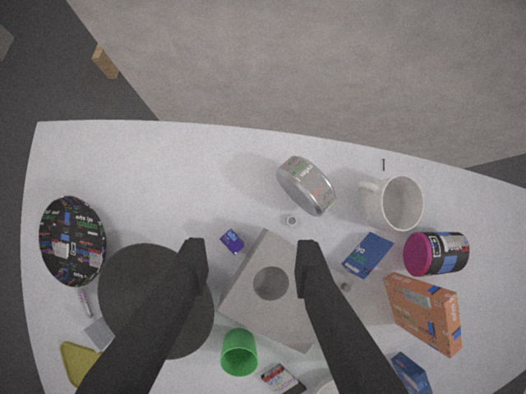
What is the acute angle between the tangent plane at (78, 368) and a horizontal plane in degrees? 0
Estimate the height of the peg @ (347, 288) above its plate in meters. 0.012
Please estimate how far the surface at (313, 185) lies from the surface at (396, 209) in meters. 0.194
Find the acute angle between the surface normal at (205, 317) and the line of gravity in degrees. 44
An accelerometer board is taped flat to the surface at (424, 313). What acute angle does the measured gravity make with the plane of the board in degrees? 0
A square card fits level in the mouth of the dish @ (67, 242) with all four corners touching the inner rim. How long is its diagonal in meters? 0.144
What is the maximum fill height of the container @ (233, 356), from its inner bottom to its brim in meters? 0.062
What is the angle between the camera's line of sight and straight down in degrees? 7
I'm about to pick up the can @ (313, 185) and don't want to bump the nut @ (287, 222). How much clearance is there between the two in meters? 0.015
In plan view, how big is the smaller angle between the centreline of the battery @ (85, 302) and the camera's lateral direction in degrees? 74
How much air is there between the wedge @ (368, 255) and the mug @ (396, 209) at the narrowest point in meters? 0.008
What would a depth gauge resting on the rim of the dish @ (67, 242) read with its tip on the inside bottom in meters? 0.025
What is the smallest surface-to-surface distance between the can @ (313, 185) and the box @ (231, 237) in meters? 0.094
